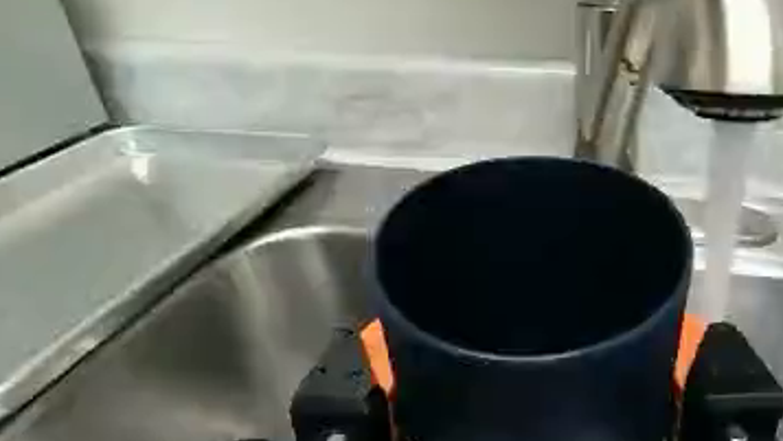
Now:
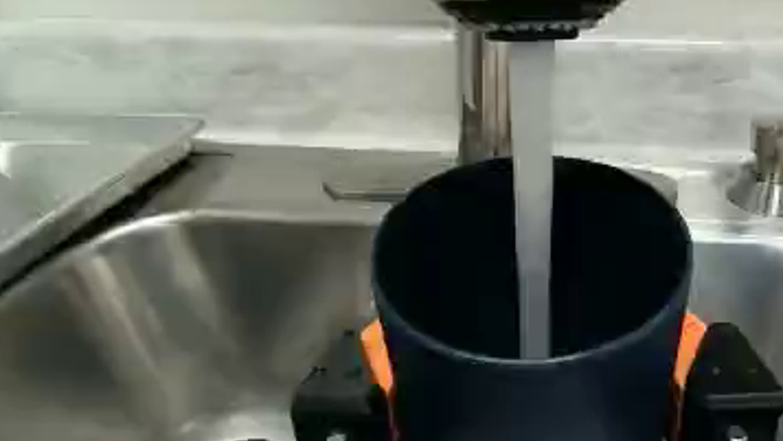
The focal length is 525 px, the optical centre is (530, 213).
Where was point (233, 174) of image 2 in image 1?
[352, 192]
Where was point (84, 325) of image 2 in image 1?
[229, 327]
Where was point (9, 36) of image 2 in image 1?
[153, 55]
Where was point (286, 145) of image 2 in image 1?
[395, 166]
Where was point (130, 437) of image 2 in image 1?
[255, 430]
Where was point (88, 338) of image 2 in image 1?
[231, 339]
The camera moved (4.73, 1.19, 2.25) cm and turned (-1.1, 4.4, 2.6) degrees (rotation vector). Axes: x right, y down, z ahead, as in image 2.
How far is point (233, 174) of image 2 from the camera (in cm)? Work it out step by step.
Match in image 1: (352, 192)
Lens distortion: small
Without the rotation = (352, 192) rotated by (1.1, -4.4, -2.6) degrees = (305, 190)
Disparity in x = 305 − 233 = 72 px
Pixels from centre = 305 − 530 = -225 px
Depth = (focal length × move right − pixels from centre × move ahead) / disparity = (525 × 4.73 − (-225) × 2.25) / 72 = (2483.25 − (-506.25)) / 72 = 2989.5 / 72 = 41.5 cm
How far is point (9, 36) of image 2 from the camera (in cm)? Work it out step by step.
Match in image 1: (153, 55)
Lens distortion: too large to triangulate
Depth by eye ≈ 45.5 cm
